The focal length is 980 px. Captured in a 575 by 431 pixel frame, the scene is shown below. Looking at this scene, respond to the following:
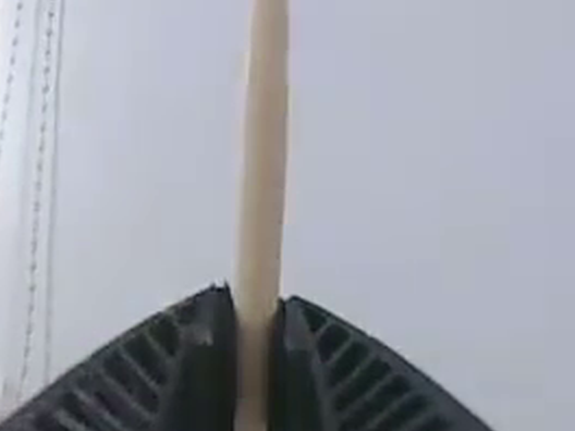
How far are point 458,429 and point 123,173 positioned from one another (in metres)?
0.507

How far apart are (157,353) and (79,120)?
0.520m

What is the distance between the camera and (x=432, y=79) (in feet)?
1.548

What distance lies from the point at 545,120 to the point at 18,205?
1.159 ft

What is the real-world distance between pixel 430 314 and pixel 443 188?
2.38 inches

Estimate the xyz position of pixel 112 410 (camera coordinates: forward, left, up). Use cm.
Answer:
(10.3, 1.8, -2.0)

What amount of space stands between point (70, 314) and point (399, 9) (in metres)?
0.279

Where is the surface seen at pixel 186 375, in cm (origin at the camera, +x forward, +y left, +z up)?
(11.1, 1.1, -1.8)

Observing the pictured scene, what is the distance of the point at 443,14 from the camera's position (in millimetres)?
468

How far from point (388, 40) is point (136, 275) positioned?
0.208m

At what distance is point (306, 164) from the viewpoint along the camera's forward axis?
1.687 ft

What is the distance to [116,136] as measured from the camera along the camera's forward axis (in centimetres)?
59.6

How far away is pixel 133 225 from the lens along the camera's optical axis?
584mm

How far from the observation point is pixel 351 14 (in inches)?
19.66

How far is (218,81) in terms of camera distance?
21.66 inches

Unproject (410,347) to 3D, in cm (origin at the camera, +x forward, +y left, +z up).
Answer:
(47.7, -5.9, -6.3)

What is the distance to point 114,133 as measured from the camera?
597 millimetres

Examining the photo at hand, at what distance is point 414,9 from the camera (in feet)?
1.567
